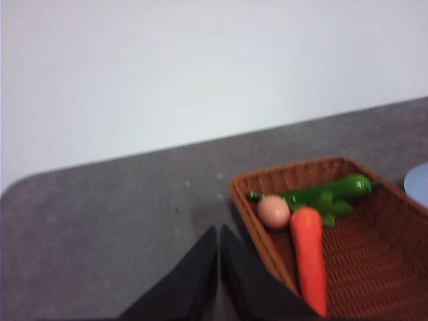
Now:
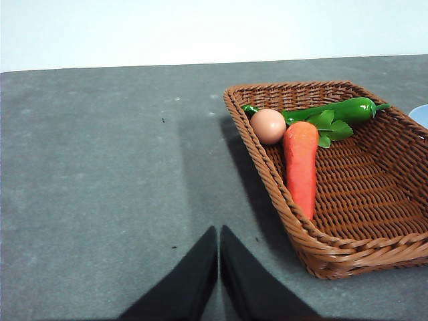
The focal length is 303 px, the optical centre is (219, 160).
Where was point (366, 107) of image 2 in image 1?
[361, 185]
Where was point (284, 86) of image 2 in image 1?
[283, 169]
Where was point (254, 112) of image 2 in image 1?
[259, 199]
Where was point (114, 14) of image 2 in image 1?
[123, 112]
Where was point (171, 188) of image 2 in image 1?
hidden
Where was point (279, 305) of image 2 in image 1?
on the gripper
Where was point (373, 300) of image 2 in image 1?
out of view
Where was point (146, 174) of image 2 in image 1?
hidden
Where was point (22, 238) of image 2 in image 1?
out of view
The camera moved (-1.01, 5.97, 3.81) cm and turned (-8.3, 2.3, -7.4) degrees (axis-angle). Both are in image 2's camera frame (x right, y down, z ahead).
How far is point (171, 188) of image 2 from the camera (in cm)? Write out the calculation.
Same point in image 1: hidden, so can't triangulate
Estimated depth ≈ 32.8 cm
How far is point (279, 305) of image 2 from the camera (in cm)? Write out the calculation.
Same point in image 1: it moves with the camera, so can't triangulate
Estimated depth ≈ 7.0 cm
